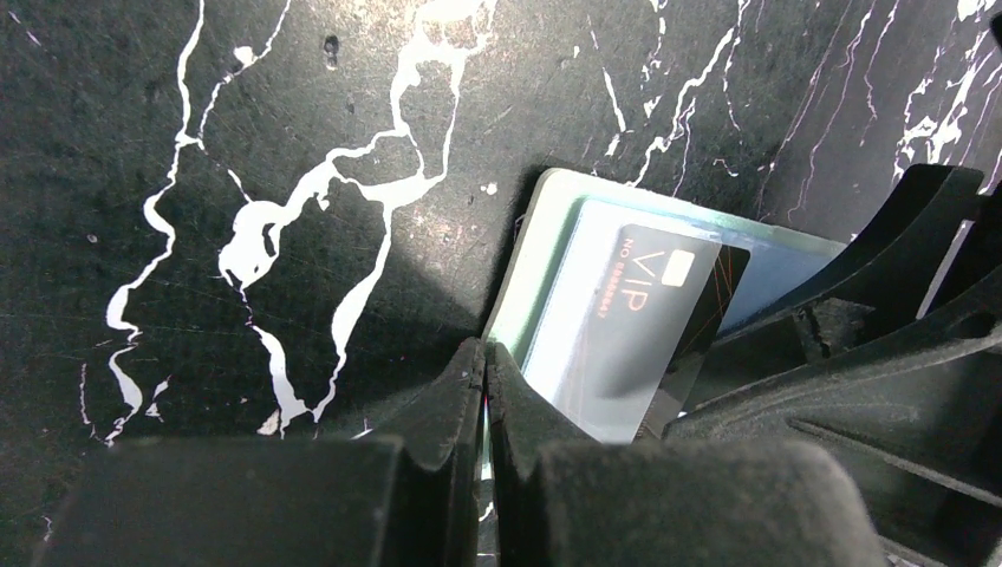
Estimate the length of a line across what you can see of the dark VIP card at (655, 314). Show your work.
True size ~ 6.8 cm
Edge pixels: (610, 427), (688, 236)
Size in pixels = sqrt((688 - 610)**2 + (427 - 236)**2) = 206 px
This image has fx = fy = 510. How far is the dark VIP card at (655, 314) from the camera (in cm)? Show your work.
Distance = focal length * true size / size in pixels = 510 * 6.8 / 206 = 16.8 cm
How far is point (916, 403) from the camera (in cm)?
13.0
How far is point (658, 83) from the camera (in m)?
0.139
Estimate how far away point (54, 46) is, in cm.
8.4
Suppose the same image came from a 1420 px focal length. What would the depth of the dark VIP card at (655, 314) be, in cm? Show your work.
Distance = focal length * true size / size in pixels = 1420 * 6.8 / 206 = 46.9 cm
